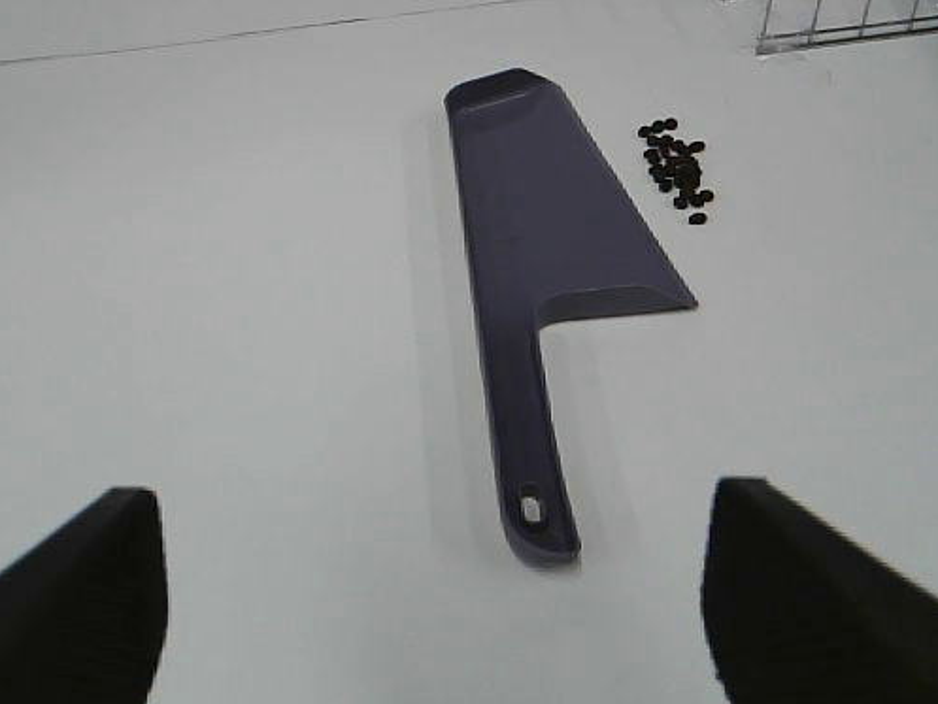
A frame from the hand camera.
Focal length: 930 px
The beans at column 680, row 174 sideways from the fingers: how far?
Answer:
Right: 143 mm.
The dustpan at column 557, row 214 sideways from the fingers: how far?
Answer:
Right: 74 mm.
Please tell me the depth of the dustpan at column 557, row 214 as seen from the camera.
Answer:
About 503 mm.
